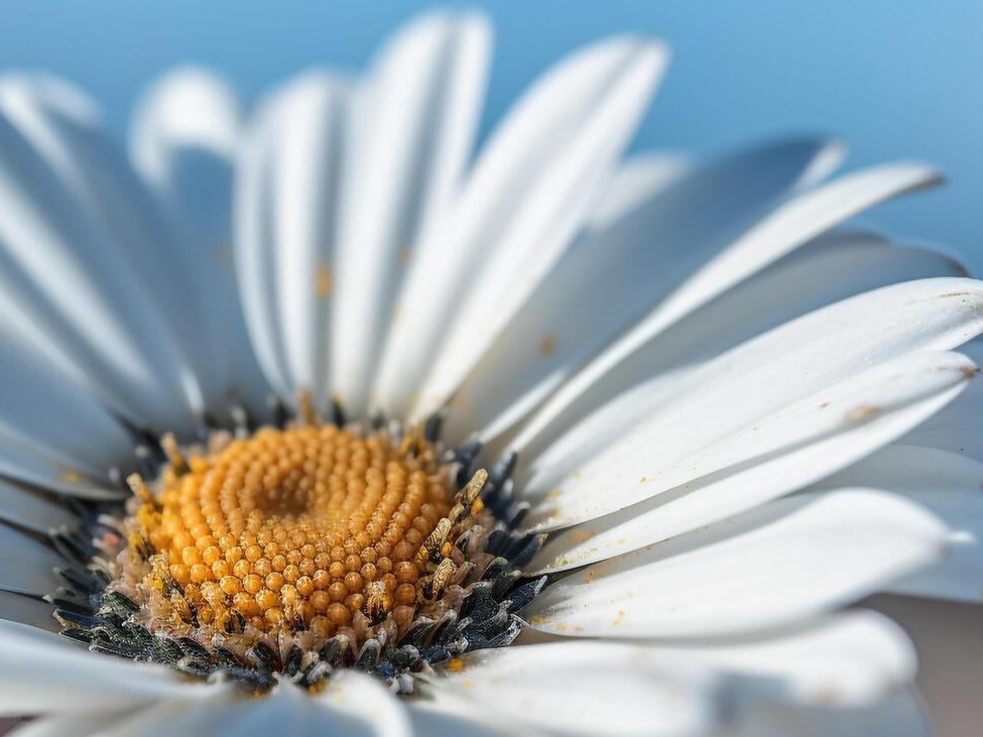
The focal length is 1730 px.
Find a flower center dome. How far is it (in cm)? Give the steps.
Location: (302, 556)
Edges: (65, 573), (534, 542)
Size in the image = sqrt((534 - 65)^2 + (573 - 542)^2) = 470 px
Real size: about 1.6 cm
Depth = focal length * real size / size in the image = 1730 * 1.6 / 470 = 5.9 cm
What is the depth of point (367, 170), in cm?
7.3
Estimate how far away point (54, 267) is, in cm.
6.9
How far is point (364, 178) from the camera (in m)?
0.073
